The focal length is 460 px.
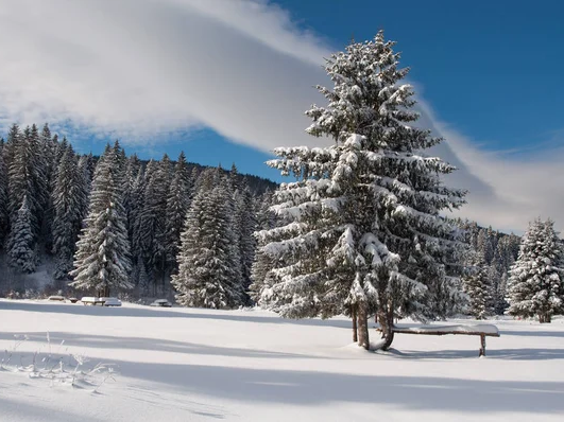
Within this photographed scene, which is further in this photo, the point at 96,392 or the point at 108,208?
the point at 108,208

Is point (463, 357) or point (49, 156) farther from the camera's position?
point (49, 156)

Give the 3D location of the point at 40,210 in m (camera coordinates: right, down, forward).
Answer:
(-32.90, -0.08, 61.65)

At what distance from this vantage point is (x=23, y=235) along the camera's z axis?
54350 millimetres

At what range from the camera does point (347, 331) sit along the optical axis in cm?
2224

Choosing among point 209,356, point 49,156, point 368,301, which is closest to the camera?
point 209,356

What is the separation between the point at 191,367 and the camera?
940 cm

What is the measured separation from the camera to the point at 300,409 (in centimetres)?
671

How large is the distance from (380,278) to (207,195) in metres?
32.9

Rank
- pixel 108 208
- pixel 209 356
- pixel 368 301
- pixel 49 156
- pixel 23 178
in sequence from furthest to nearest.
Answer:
pixel 49 156
pixel 23 178
pixel 108 208
pixel 368 301
pixel 209 356

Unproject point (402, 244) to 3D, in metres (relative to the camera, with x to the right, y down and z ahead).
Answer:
(4.09, 1.14, 15.71)

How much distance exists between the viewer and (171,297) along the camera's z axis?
2362 inches

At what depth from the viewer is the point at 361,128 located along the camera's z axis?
1596cm

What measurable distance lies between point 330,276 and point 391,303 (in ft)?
7.17

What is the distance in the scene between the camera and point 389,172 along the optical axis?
619 inches

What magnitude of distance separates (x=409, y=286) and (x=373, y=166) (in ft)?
13.4

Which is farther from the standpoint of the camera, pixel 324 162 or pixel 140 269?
pixel 140 269

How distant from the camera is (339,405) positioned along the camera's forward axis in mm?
7114

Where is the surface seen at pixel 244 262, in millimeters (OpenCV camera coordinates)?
(-5029, 6960, 61740)

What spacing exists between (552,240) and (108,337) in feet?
148

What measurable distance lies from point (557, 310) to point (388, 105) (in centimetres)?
3899

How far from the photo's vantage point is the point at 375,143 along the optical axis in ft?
51.5

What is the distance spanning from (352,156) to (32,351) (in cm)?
1009
